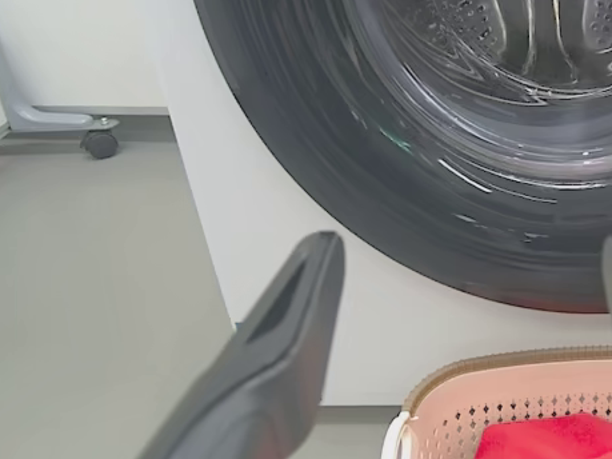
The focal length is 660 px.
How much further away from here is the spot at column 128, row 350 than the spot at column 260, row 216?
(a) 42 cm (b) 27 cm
(b) 27 cm

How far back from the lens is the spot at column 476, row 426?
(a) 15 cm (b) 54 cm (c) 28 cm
(b) 54 cm

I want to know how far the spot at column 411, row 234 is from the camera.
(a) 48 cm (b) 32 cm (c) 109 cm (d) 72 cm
(a) 48 cm

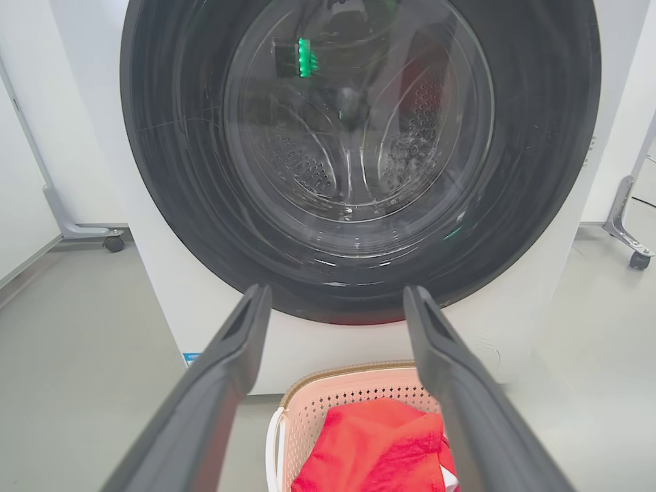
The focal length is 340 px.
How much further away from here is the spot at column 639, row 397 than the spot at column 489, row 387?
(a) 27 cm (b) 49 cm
(b) 49 cm

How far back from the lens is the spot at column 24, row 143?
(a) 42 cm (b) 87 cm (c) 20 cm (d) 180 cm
(b) 87 cm

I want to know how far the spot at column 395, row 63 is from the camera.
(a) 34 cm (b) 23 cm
(a) 34 cm

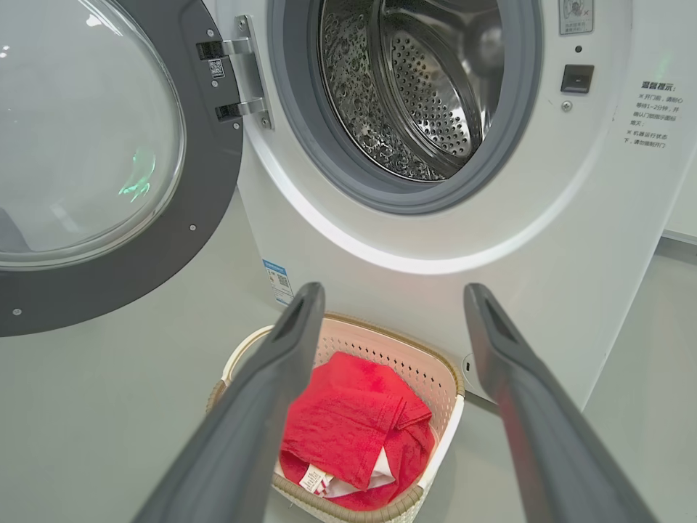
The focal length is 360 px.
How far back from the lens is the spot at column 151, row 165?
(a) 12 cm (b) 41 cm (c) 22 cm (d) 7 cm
(b) 41 cm

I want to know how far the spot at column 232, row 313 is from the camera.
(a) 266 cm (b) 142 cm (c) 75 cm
(c) 75 cm

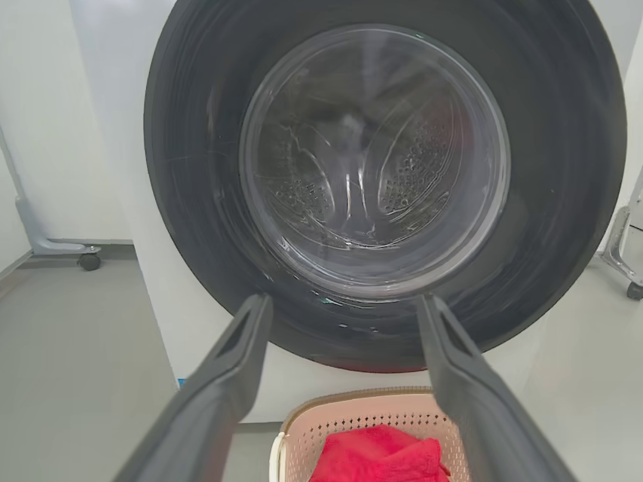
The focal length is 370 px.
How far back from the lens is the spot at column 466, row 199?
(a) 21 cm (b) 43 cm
(b) 43 cm

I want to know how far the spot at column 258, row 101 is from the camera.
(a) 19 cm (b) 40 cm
(b) 40 cm

